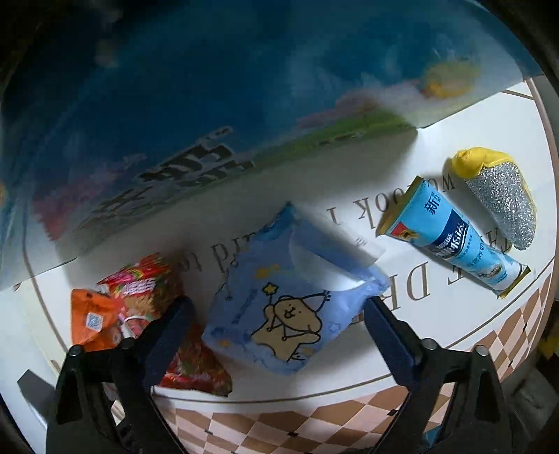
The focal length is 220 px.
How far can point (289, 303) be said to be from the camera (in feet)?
0.354

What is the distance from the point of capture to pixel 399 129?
0.318ft

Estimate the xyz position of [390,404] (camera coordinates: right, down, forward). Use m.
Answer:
(0.118, 0.176, 0.151)

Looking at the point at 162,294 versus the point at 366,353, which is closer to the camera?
the point at 162,294

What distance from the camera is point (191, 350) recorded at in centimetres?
12.4

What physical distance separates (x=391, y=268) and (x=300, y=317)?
6.7cm

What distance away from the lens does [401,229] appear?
11.0 centimetres

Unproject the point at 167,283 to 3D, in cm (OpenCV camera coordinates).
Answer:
(-6.9, 2.9, 12.1)

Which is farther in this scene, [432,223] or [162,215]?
[162,215]

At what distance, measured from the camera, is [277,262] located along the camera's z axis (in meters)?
0.105

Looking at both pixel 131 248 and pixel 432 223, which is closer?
pixel 432 223

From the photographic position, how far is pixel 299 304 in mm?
108

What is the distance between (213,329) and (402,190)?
0.140 meters

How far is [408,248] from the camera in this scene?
121 mm

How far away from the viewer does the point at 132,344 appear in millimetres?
66

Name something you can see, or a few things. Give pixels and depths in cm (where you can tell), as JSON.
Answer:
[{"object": "brown checkered cloth", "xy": [349, 419]}, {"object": "light blue tissue pack", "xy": [289, 300], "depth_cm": 10.8}, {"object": "blue tube-shaped packet", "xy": [450, 238], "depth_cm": 9.7}, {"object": "orange bag", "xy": [94, 321]}]

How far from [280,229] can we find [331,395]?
0.531ft

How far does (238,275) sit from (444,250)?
12.3 cm
